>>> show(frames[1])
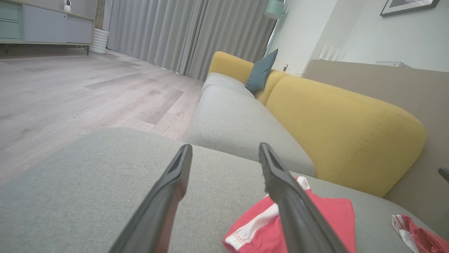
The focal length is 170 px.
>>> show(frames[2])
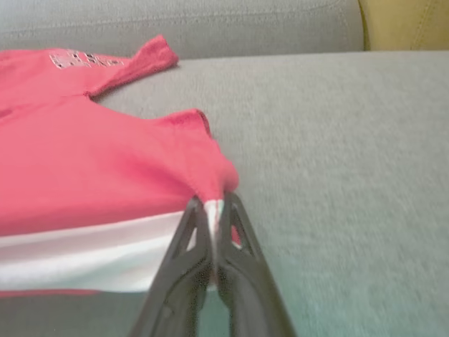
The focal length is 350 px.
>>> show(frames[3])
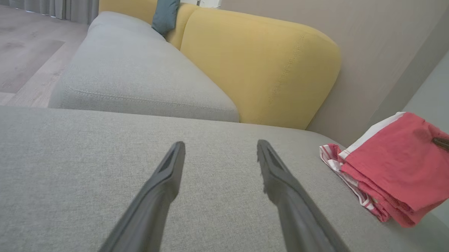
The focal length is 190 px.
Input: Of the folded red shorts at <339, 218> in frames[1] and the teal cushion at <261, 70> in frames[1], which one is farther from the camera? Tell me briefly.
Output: My answer is the teal cushion.
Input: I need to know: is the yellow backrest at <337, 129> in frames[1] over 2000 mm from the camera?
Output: no
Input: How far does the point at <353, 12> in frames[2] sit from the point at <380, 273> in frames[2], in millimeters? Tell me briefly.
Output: The distance is about 396 mm.
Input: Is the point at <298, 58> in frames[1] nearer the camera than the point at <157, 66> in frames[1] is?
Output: yes
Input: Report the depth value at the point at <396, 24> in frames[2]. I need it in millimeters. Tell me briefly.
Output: Roughly 416 mm.
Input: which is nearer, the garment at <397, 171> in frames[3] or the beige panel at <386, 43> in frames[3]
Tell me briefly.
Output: That would be the garment.
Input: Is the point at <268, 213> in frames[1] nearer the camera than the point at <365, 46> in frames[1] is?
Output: yes
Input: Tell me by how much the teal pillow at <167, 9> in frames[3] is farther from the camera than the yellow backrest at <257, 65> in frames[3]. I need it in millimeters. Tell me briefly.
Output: About 851 mm further away.
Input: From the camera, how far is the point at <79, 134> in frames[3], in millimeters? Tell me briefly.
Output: Looks like 243 mm.
